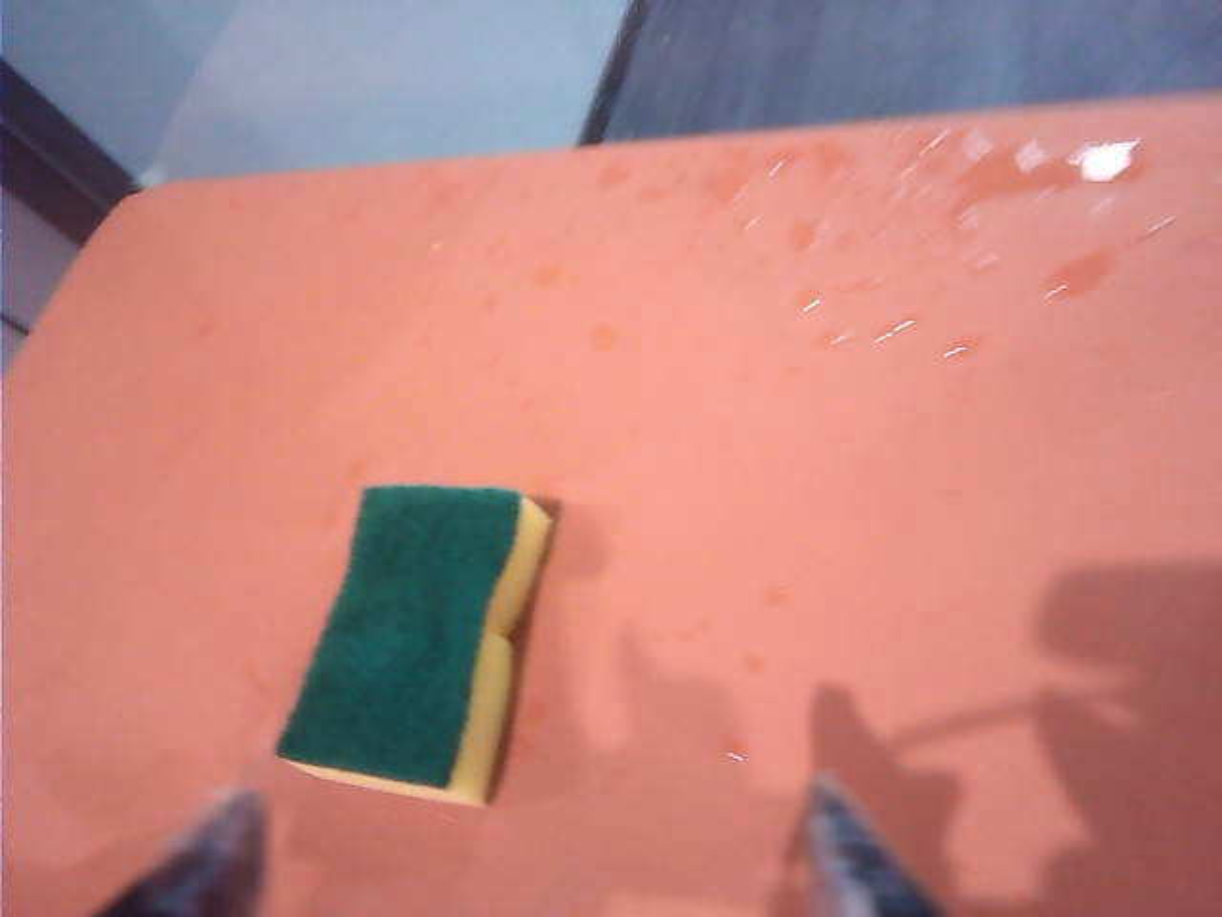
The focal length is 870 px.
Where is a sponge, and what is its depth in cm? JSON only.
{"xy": [411, 640], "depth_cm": 30.0}
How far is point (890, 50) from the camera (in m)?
1.338
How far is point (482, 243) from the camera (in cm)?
42.5
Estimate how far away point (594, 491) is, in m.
0.333
